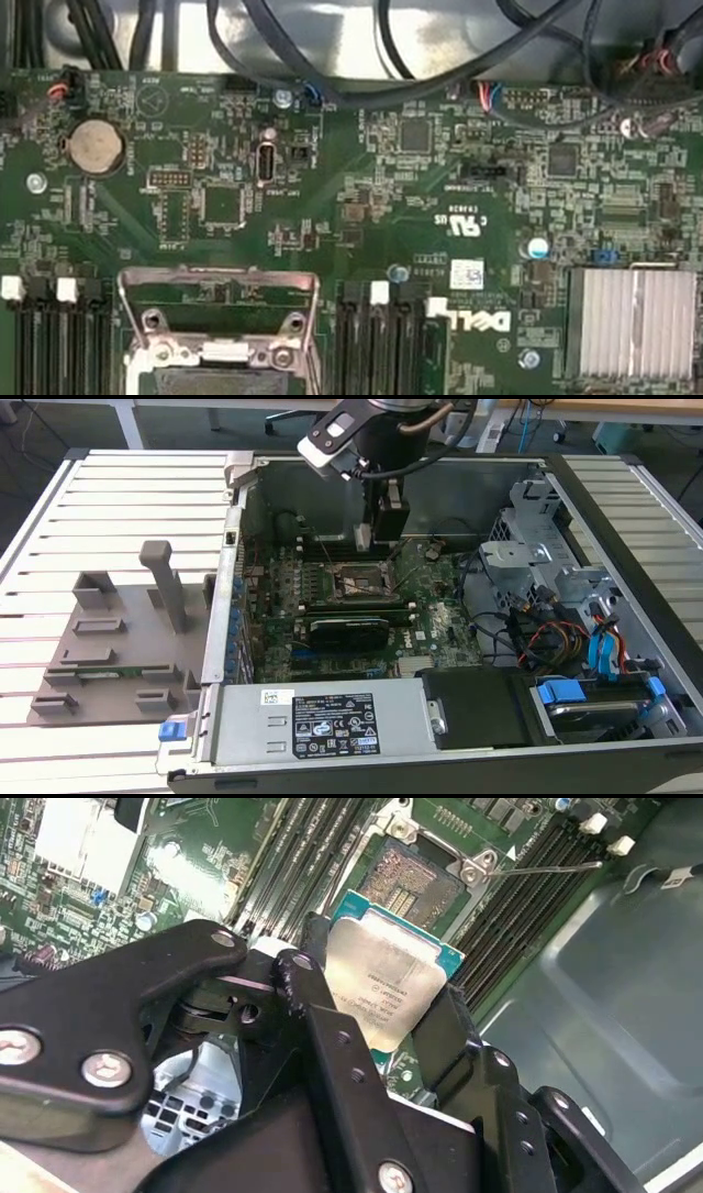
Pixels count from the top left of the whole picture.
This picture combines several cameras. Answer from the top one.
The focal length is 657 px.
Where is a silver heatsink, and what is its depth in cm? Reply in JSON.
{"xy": [632, 322], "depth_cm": 24.8}
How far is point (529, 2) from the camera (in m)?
0.266
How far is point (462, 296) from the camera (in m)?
0.258
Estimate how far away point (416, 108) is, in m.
0.255
